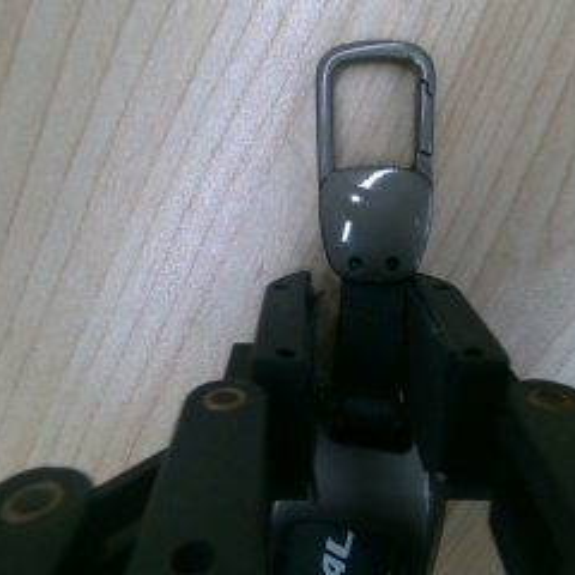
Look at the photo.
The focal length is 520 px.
[request] Before the grasp: does the metal carabiner clip at pixel 372,197 fit within a 1 centimeter grip aperture?
[reply] no
[request] What's the range from the camera to the metal carabiner clip at pixel 372,197?
[reply] 8.3 centimeters
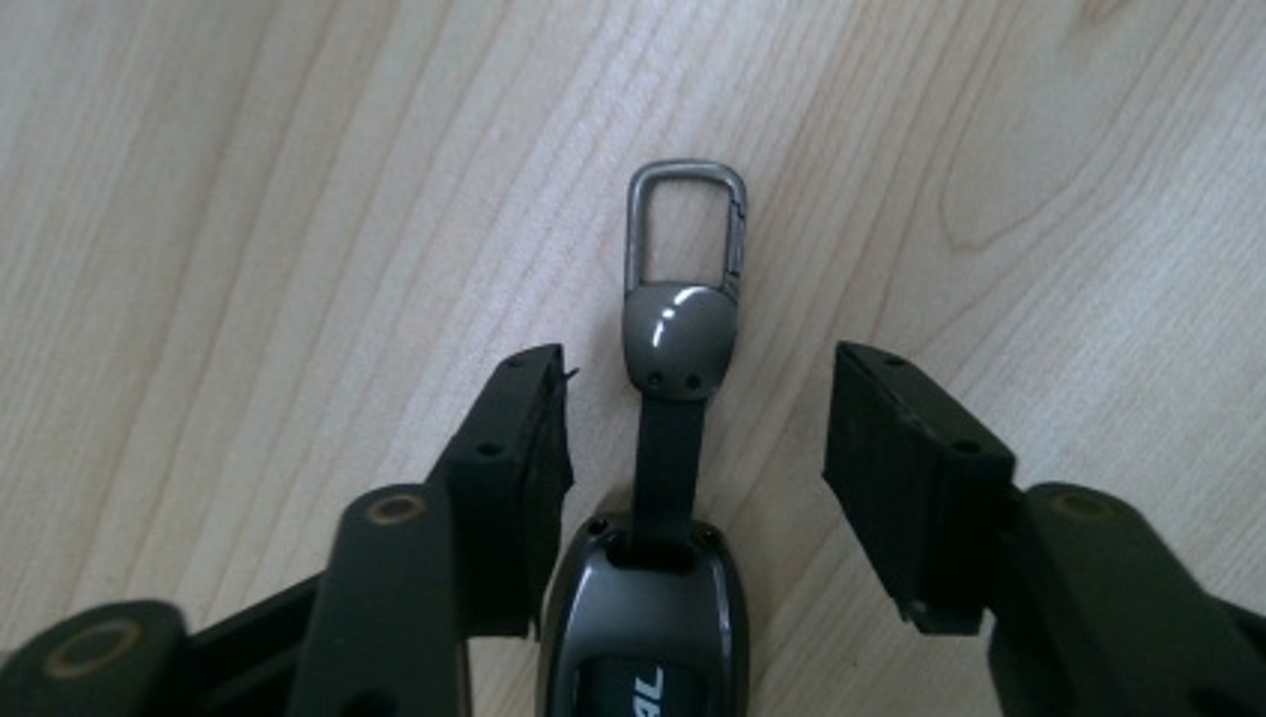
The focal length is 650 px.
[request] What's the range from the camera to the dark grey key fob at pixel 643,640?
[reply] 11.7 centimeters
